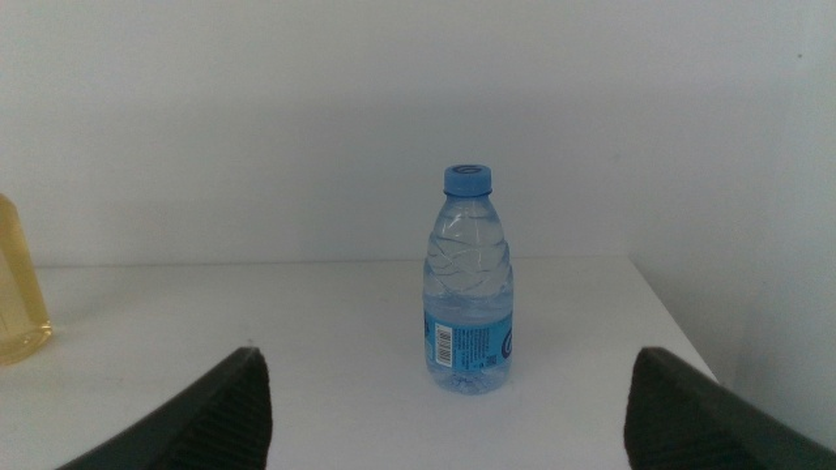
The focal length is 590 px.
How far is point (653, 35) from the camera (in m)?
0.543
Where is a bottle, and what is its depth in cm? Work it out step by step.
Position in the image: (468, 274)
Opposite edges: (468, 165), (468, 393)
Span in pixels = 393 - 165 = 228 px
Actual span ~ 16.2 cm
Depth = focal length * actual span / span in pixels = 590 * 16.2 / 228 = 41.9 cm
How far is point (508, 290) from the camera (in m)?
0.410
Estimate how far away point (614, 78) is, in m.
0.560
